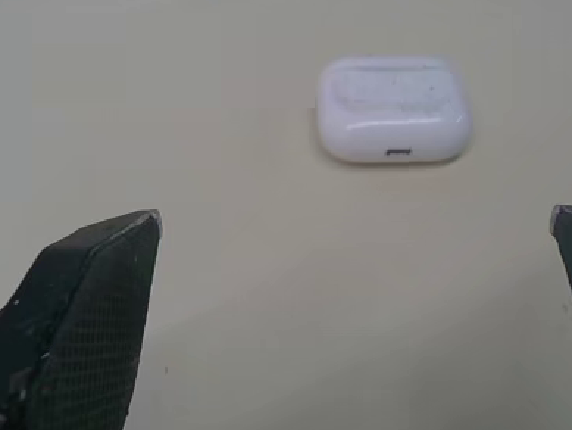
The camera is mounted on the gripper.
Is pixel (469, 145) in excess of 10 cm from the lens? yep
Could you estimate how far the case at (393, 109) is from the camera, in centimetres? ~19.2 cm
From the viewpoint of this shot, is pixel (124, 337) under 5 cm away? nope
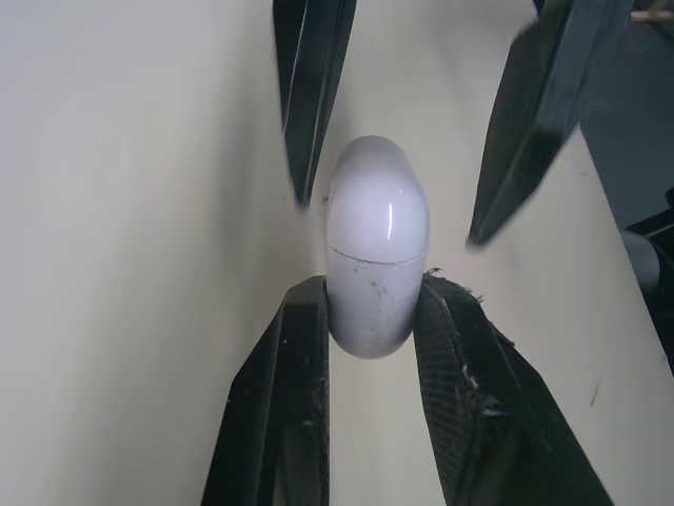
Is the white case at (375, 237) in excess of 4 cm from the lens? yep
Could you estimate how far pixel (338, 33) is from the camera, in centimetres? ~9.0 cm
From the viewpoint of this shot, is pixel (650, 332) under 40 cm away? yep
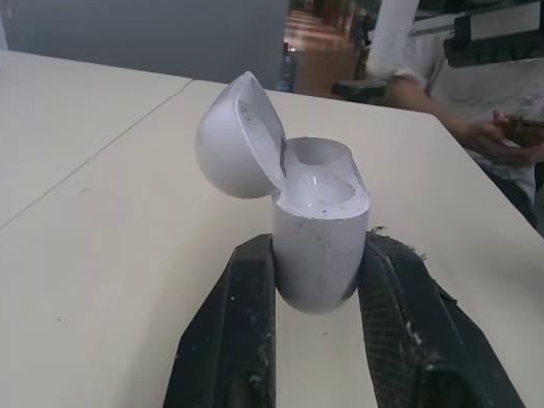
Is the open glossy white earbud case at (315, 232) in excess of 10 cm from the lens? nope
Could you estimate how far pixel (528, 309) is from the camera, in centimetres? ~25.2 cm
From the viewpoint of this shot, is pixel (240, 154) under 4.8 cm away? nope
